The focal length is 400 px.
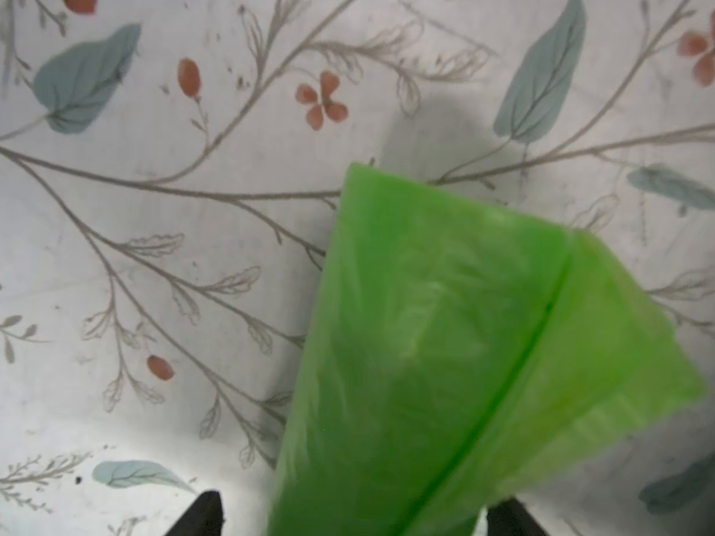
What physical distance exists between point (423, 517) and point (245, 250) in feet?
0.230

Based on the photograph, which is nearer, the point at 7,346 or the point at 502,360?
the point at 502,360

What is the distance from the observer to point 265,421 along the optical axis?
0.358 feet

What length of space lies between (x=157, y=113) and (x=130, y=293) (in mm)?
45

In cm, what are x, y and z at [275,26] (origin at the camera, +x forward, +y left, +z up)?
(9.5, 1.9, 5.3)

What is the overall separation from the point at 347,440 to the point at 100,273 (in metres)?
0.084

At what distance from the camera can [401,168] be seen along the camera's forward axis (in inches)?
3.83

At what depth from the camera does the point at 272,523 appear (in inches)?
3.03

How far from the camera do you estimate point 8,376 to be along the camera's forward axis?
0.112 metres

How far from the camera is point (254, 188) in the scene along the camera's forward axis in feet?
0.329

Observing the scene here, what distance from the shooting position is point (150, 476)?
11.4cm

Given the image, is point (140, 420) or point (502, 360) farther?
point (140, 420)

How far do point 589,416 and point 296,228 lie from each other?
0.237ft

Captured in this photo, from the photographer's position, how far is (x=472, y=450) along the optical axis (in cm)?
6.2

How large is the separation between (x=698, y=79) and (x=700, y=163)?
1.7 cm

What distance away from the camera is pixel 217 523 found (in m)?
0.090

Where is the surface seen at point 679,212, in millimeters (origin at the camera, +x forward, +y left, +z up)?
(95, -75, 12)

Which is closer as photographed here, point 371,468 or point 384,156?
point 371,468

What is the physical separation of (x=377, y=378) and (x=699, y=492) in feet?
0.341

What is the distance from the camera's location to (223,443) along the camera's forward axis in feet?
0.364

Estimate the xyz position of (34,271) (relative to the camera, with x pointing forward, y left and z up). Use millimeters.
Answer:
(107, 89, -1)
